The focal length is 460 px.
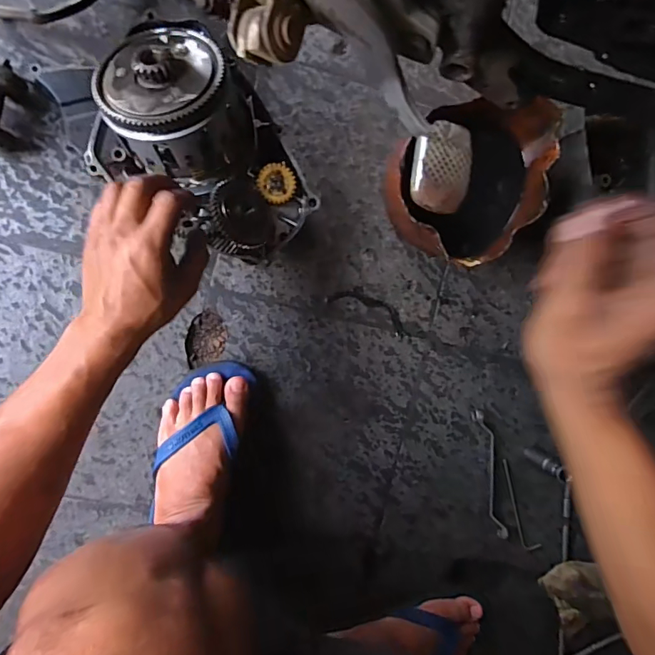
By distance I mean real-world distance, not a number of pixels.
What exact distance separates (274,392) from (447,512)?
11.69 inches

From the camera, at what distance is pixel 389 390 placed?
62.3 cm

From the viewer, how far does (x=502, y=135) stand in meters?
0.602

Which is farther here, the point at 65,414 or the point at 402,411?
the point at 402,411

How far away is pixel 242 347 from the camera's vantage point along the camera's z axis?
0.593 metres

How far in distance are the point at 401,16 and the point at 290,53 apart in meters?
0.061

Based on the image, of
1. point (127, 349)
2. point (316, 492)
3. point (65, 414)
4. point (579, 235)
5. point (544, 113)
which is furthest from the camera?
point (316, 492)

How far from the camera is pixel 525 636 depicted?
66.9 cm

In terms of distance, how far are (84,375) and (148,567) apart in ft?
0.547

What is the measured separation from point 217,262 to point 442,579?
0.538 m

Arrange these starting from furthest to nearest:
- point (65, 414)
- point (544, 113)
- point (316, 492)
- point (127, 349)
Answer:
1. point (316, 492)
2. point (544, 113)
3. point (127, 349)
4. point (65, 414)

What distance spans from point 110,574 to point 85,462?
39.4 cm

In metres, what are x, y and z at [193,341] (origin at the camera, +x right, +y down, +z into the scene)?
(-0.171, 0.018, 0.589)

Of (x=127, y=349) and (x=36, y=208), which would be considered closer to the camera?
(x=127, y=349)

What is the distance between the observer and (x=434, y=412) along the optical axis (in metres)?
0.634

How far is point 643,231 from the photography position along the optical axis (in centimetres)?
24.9

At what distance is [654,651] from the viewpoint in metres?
0.303

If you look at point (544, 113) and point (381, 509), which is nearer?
point (544, 113)

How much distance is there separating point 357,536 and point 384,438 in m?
0.140

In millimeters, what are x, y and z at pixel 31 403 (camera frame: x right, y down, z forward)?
(-219, 56, 340)

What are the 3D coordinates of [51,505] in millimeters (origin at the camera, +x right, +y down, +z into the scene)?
(-215, 139, 358)

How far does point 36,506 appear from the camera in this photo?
13.26 inches

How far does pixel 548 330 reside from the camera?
282 mm
